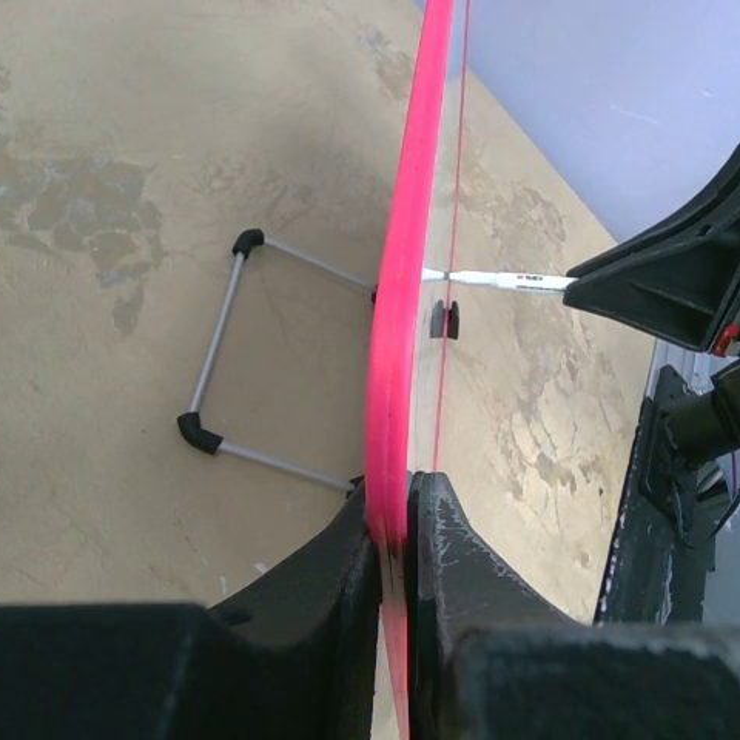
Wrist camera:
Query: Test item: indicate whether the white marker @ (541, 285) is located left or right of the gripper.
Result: right
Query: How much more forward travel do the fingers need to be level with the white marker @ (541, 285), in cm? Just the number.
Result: 20.9
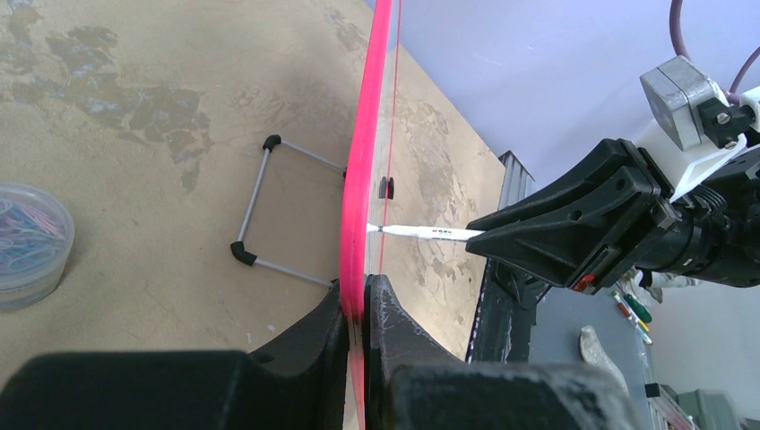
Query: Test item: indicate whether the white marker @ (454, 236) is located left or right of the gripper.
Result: right
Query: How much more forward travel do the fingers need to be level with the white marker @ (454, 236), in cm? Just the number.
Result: 10.8
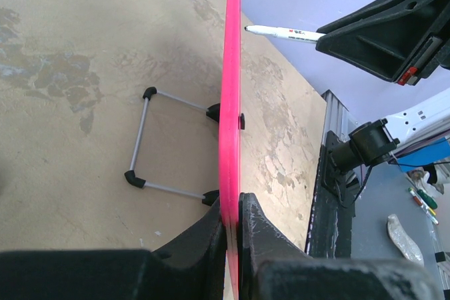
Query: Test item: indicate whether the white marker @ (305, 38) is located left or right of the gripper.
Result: right
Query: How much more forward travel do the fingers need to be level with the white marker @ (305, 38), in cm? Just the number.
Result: 17.3
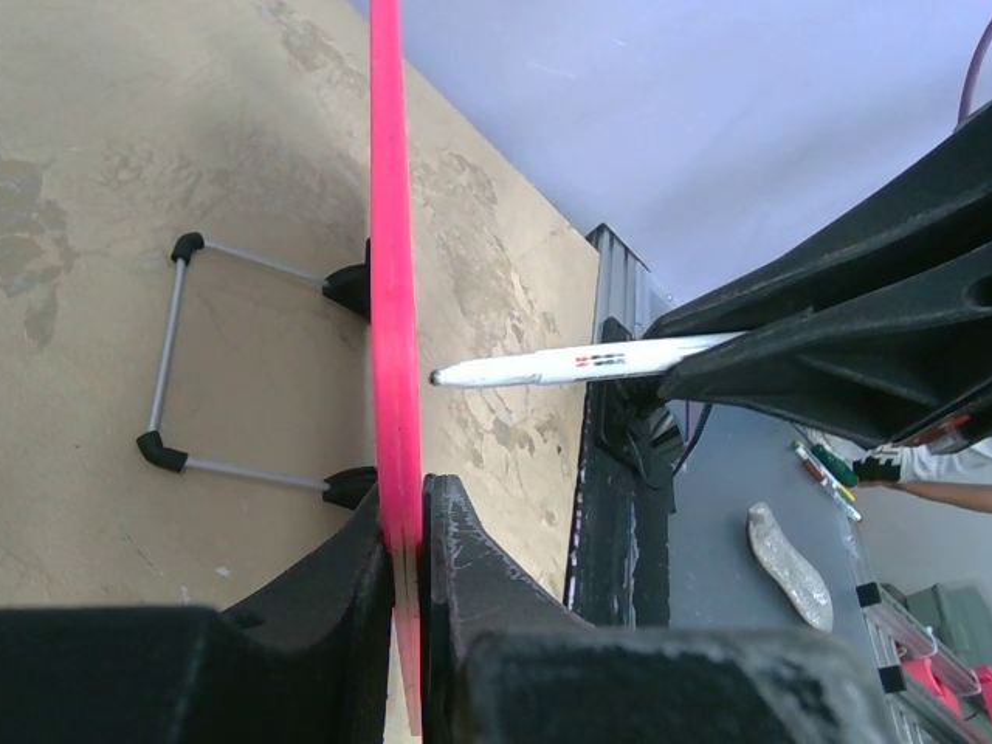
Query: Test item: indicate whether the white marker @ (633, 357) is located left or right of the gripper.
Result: right
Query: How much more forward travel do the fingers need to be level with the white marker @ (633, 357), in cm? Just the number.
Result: 5.0
